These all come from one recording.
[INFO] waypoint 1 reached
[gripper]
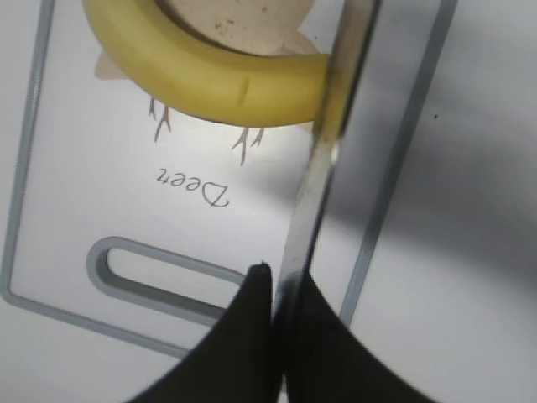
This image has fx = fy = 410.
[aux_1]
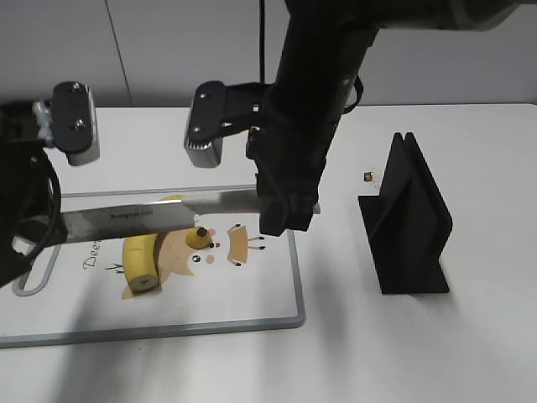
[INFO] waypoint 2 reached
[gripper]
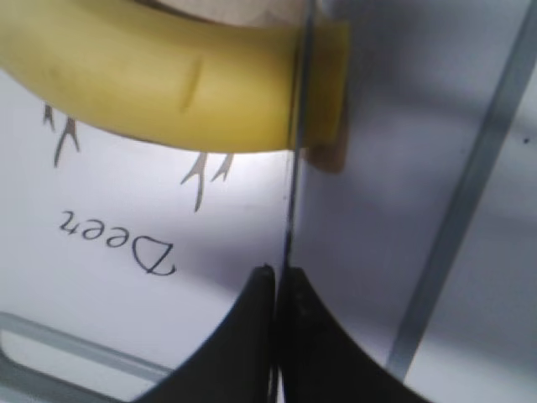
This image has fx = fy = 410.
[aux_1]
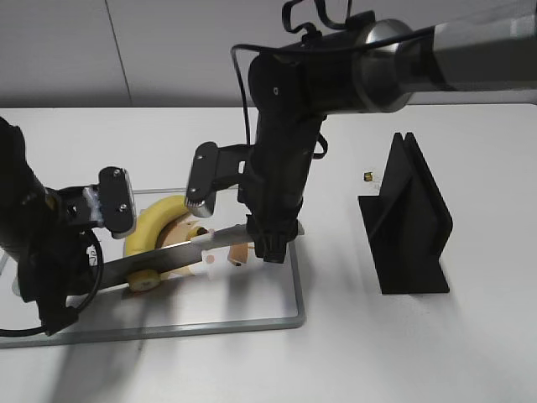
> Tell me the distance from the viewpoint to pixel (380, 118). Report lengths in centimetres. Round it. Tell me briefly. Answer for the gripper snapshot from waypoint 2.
12 centimetres or so.
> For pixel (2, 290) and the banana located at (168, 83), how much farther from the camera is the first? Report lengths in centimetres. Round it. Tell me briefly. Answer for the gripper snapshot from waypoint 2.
Around 5 centimetres deeper.
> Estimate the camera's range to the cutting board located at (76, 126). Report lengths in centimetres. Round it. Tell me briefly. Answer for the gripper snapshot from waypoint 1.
Looks like 23 centimetres.
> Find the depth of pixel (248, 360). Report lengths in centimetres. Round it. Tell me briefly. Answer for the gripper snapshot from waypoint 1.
Close to 7 centimetres.
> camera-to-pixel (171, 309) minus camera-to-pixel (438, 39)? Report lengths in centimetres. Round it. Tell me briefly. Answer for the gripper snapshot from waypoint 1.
by 5 centimetres
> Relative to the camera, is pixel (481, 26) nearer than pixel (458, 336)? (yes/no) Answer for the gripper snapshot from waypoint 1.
Yes.
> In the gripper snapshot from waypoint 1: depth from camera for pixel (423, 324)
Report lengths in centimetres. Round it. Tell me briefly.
Somewhere near 24 centimetres.
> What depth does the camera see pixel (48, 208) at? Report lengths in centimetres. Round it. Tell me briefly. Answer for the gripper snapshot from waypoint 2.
Around 13 centimetres.
